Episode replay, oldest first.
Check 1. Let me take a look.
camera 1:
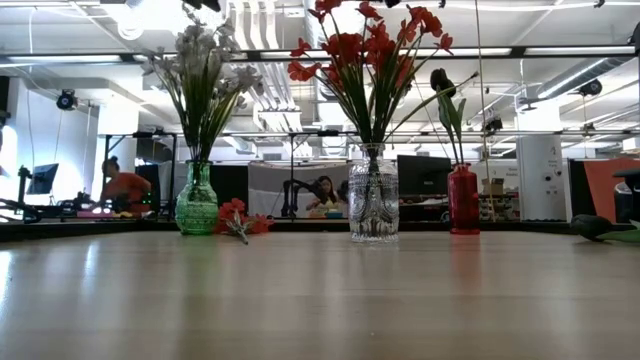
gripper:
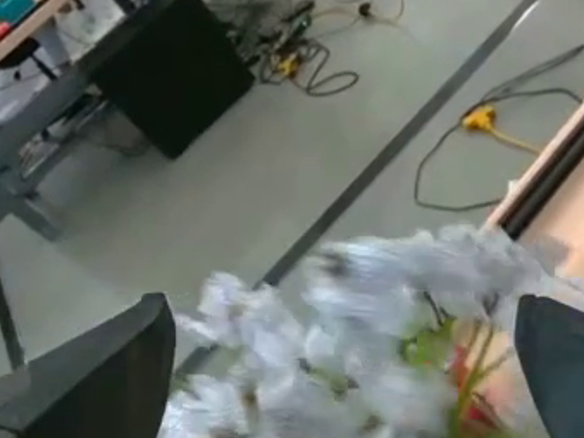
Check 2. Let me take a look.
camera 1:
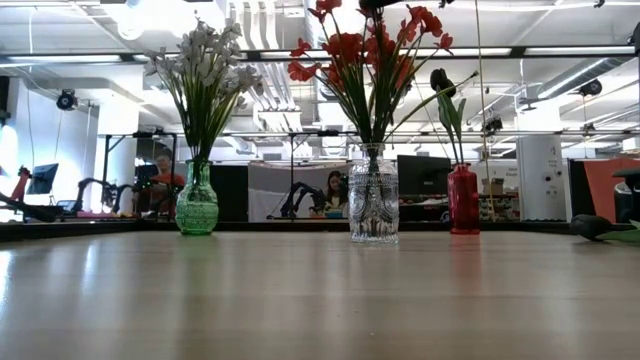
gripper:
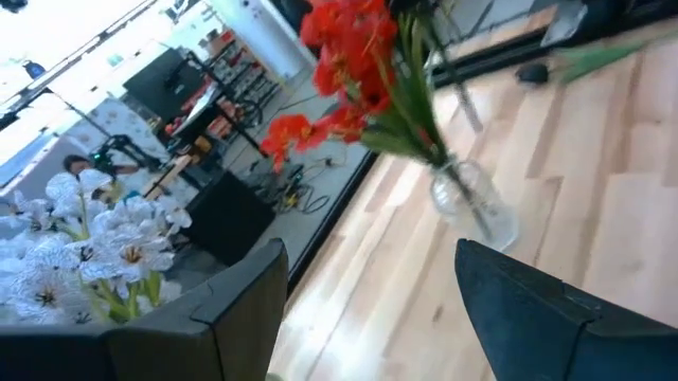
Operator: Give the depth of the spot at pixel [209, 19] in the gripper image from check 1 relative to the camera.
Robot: I'd say 257 cm.
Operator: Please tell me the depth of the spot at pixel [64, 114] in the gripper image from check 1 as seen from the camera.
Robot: It's 288 cm away.
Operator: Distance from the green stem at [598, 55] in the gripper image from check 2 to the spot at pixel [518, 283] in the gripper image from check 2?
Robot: 57 cm
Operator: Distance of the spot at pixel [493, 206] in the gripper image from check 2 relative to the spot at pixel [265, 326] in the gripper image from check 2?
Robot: It comes to 32 cm.
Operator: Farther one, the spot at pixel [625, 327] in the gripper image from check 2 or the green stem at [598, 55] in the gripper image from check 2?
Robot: Farther: the green stem at [598, 55] in the gripper image from check 2
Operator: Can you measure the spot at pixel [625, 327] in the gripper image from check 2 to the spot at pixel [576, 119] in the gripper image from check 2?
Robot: Approximately 48 cm.
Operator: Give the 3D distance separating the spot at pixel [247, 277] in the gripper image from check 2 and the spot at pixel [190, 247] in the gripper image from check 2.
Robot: About 328 cm, straight-line.
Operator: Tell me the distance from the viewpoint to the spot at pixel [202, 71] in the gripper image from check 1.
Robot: That's 265 cm.
